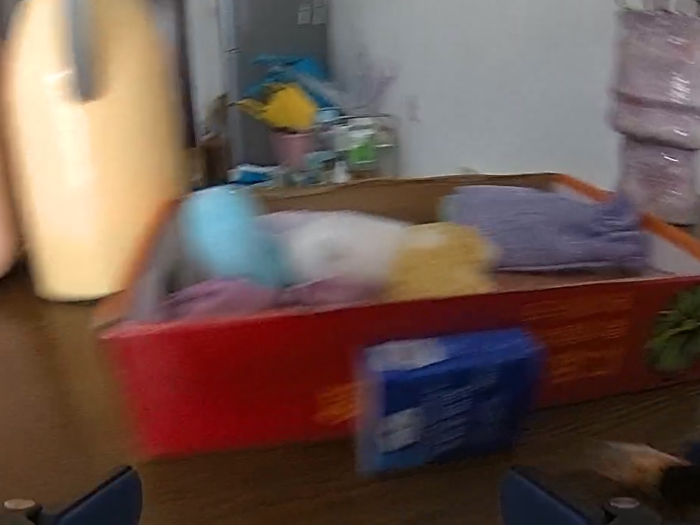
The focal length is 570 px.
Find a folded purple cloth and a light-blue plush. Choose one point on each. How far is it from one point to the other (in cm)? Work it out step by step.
Folded purple cloth: pixel (547, 229), depth ≈ 33.5 cm
Light-blue plush: pixel (228, 238), depth ≈ 29.8 cm
Gap across the image ≈ 19.2 cm
Depth gap = 33.5 - 29.8 = 3.7 cm
Distance = √(gap across the image² + depth gap²) = √(19.2² + 3.7²) = 19.6 cm
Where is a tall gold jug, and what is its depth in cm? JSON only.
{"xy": [84, 140], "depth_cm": 36.2}
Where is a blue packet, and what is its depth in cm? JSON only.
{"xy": [445, 406], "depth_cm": 21.9}
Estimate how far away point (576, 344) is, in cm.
24.8
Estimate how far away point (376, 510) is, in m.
0.217
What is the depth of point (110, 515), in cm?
11.6
